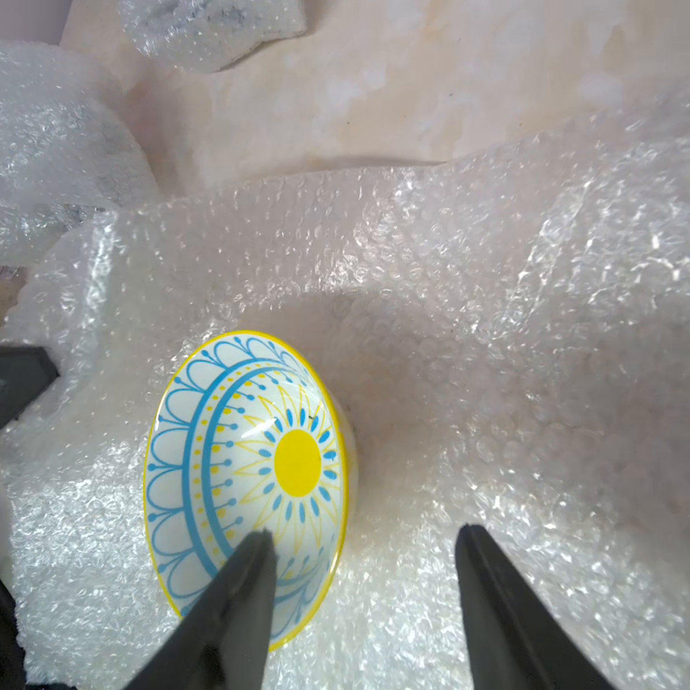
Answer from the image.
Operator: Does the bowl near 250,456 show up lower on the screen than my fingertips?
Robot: No.
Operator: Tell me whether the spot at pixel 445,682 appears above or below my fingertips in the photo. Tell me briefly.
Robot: The spot at pixel 445,682 appears below the fingertips in the photo.
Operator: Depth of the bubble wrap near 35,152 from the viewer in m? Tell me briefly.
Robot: It's 0.290 meters away.
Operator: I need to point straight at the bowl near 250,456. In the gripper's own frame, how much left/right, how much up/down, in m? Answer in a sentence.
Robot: It's 0.064 meters to the left and 0.060 meters down in the gripper's frame.
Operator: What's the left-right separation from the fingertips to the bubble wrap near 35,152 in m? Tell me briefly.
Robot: It comes to 0.251 meters to the left.
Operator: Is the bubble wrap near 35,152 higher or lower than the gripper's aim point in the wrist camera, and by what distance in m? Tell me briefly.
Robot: 0.072 meters up relative to the gripper axis.
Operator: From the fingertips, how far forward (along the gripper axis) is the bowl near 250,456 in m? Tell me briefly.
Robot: Approx. 0.096 meters.
